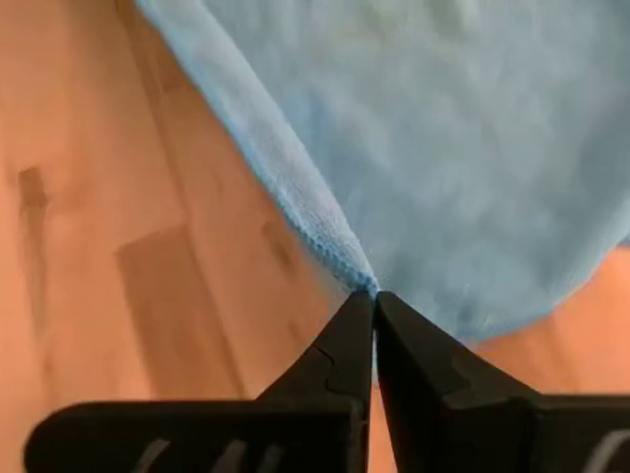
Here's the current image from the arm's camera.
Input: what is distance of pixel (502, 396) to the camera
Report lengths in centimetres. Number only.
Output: 5.7
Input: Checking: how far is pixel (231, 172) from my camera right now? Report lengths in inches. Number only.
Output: 8.6
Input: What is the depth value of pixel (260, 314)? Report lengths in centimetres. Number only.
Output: 20.1
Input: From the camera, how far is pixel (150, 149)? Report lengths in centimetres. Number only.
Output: 22.8
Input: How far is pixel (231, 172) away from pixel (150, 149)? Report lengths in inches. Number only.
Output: 1.9
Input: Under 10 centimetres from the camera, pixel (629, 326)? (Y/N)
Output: N.
